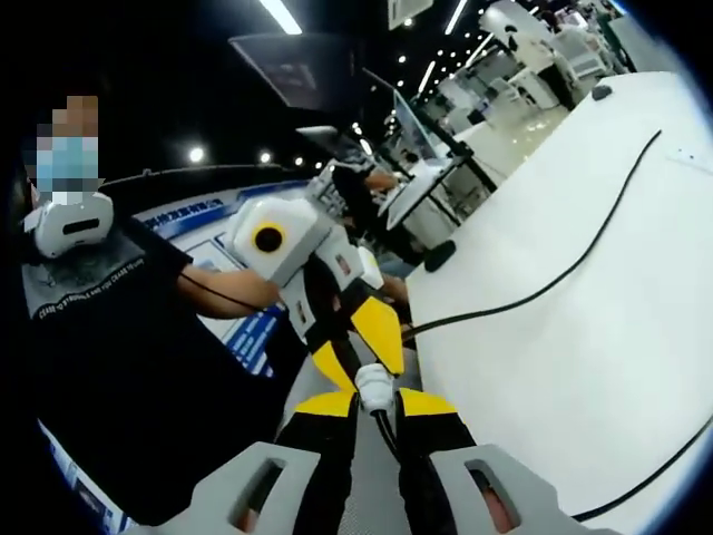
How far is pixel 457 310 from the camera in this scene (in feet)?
1.282

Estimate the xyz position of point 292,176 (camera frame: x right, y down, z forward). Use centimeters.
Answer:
(-129.3, -175.1, 370.2)

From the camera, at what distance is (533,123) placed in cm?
256.9

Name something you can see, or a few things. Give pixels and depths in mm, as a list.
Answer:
- gland [375, 387]: 118 mm

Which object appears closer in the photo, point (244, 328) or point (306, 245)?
point (306, 245)

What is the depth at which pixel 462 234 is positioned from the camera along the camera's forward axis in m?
0.569

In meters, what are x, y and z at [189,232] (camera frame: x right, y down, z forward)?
(-1.456, -0.370, 1.520)

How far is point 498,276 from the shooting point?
1.161ft

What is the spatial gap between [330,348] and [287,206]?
109 mm

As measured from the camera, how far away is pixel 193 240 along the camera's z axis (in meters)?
1.520

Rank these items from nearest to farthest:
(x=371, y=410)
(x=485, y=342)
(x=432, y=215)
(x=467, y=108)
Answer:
(x=371, y=410)
(x=485, y=342)
(x=432, y=215)
(x=467, y=108)

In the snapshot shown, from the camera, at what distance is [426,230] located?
178.9 cm

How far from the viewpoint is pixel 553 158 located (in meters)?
0.393

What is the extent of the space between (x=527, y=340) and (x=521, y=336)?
0.49 inches

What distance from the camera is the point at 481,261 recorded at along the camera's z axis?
42.4 centimetres

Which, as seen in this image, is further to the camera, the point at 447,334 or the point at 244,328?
the point at 244,328

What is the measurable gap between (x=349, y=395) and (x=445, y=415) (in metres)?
0.043

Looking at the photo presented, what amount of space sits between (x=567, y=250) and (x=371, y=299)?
1.005ft
